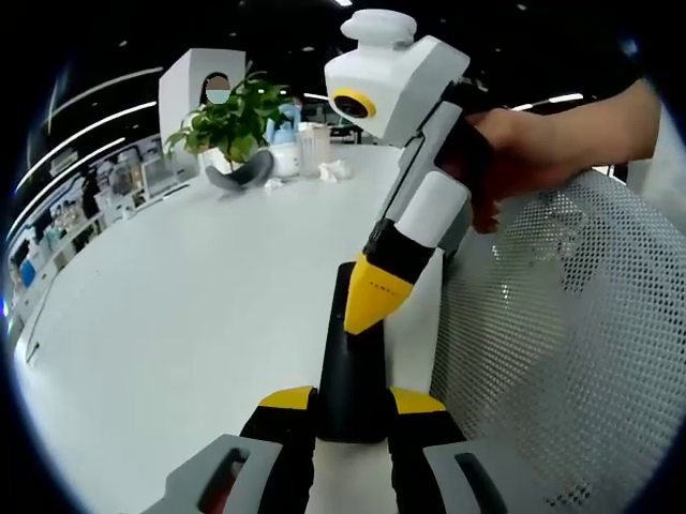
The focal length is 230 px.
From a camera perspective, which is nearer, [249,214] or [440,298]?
[440,298]

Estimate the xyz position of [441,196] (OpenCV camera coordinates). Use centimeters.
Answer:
(3.3, -3.1, 7.9)

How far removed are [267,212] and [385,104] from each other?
12.07 inches

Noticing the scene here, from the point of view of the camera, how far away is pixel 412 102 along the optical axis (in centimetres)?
8.0

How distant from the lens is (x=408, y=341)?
15.5 cm

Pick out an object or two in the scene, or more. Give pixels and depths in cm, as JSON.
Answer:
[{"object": "potted plant", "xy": [230, 123], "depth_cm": 40.3}, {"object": "broad white counter", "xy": [193, 311], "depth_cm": 17.4}]

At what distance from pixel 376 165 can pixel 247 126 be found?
40.9 cm

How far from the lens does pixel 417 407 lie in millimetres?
83

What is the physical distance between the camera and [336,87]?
0.087 meters

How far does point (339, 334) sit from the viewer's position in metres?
0.138

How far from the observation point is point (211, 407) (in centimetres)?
10.8

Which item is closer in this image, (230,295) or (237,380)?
(237,380)

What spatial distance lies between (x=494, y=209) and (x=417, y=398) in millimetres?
116

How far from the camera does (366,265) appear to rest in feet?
0.324

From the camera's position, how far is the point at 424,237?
0.088 m

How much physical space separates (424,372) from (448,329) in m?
0.059

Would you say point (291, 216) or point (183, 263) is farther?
point (291, 216)

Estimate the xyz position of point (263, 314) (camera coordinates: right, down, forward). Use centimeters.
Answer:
(-7.6, 3.1, 17.5)
